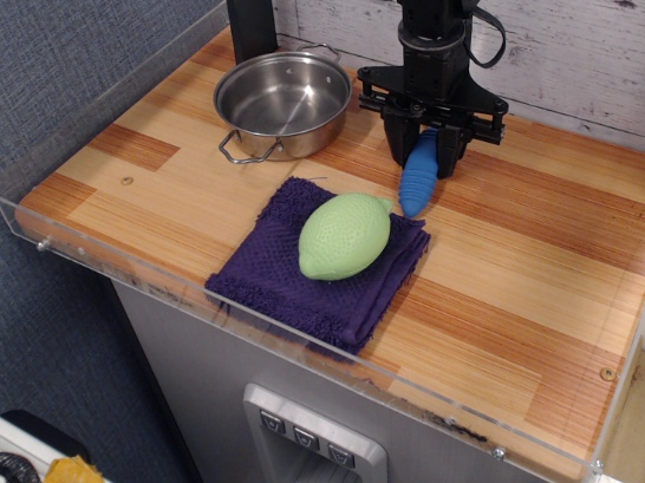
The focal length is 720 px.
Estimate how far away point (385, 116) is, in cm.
47.9
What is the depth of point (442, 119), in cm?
47.1
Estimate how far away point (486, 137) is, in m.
0.463
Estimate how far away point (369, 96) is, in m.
0.490
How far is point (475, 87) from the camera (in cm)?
46.3
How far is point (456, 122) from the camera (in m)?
0.462
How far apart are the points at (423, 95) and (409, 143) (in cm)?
5.7
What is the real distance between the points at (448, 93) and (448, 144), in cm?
3.4
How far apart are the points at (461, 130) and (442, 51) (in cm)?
5.9
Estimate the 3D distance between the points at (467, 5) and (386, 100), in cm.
9.4
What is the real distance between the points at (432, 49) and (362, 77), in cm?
7.2
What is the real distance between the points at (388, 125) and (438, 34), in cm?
8.5
